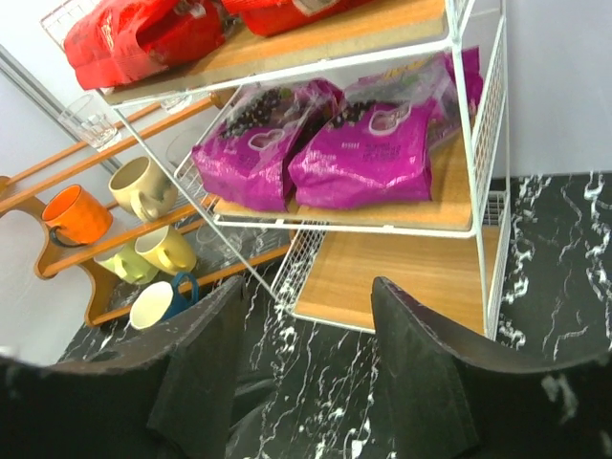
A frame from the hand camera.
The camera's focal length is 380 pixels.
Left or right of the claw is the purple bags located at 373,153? right
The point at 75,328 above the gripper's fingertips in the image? no
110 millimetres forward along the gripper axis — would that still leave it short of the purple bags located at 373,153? yes
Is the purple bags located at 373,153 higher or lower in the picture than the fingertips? higher
